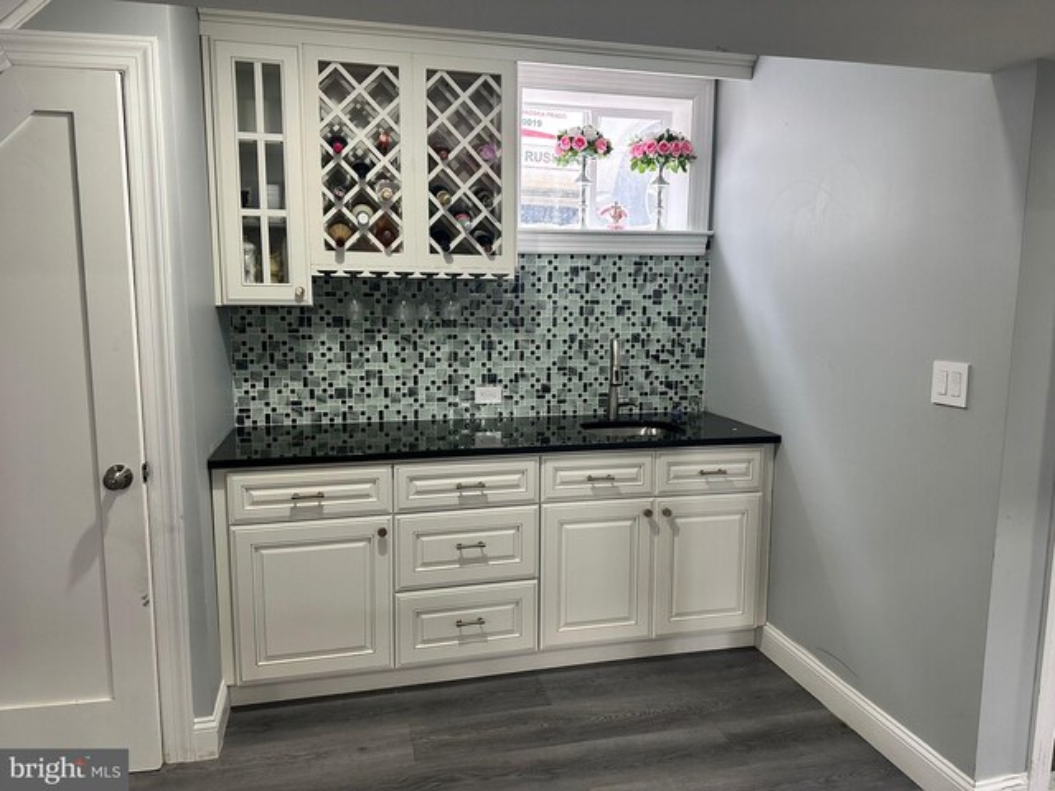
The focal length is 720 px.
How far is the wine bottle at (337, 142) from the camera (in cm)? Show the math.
Endpoints: (336, 124), (336, 156)
Real size ≈ 11.5 cm
Size in the image = 156 − 124 = 32 px
Depth = focal length × real size / size in the image = 720 × 11.5 / 32 = 258.8 cm
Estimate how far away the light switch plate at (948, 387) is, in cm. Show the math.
Endpoints: (950, 360), (950, 407)
Real size ≈ 12.9 cm
Size in the image = 407 − 360 = 47 px
Depth = focal length × real size / size in the image = 720 × 12.9 / 47 = 197.6 cm
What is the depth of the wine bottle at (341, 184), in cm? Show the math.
Endpoints: (327, 173), (345, 199)
Real size ≈ 11.5 cm
Size in the image = √((345 − 327)² + (199 − 173)²) = 32 px
Depth = focal length × real size / size in the image = 720 × 11.5 / 32 = 258.8 cm
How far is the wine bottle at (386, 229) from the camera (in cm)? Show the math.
Endpoints: (374, 219), (396, 240)
Real size ≈ 11.3 cm
Size in the image = √((396 − 374)² + (240 − 219)²) = 30 px
Depth = focal length × real size / size in the image = 720 × 11.3 / 30 = 271.2 cm
